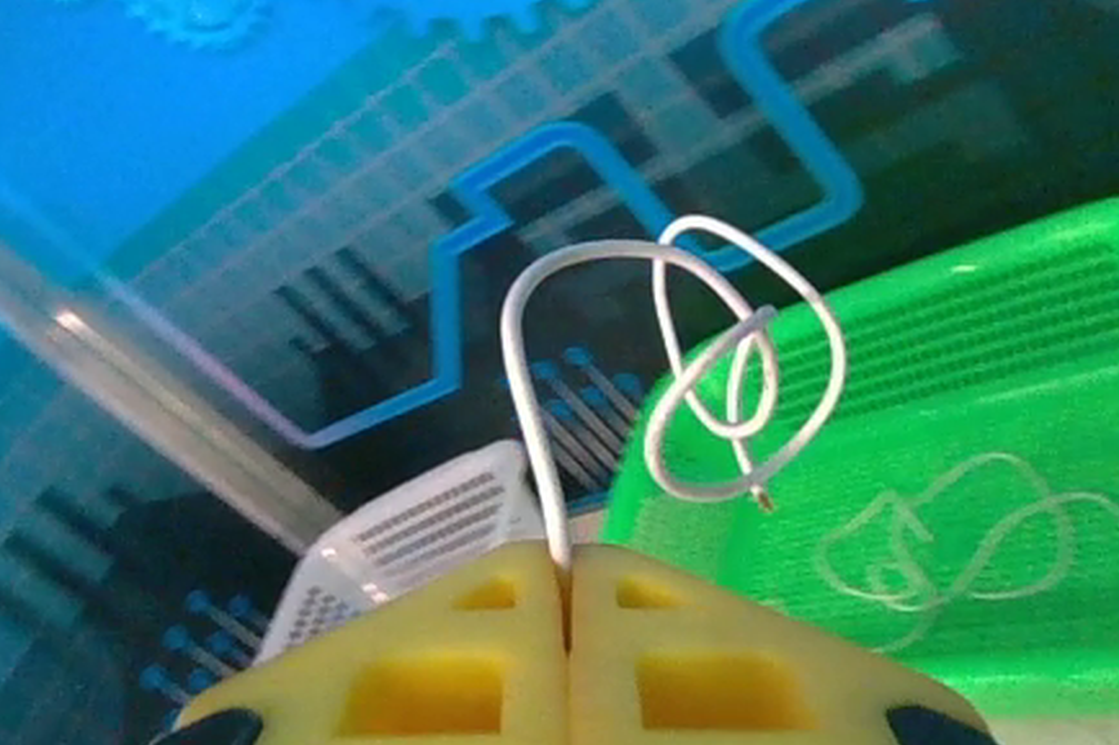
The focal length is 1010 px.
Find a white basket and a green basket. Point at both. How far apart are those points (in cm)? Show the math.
White basket: at (467, 503), depth ~ 81.8 cm
Green basket: at (1076, 357), depth ~ 57.9 cm
Difference across the image ~ 40.1 cm
Depth difference = 81.8 - 57.9 = 23.9 cm
Total distance = sqrt(difference across the image**2 + depth difference**2) = sqrt(40.1**2 + 23.9**2) = 46.7 cm
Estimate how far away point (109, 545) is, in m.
0.879
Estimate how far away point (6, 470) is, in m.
0.843
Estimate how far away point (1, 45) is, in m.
0.732
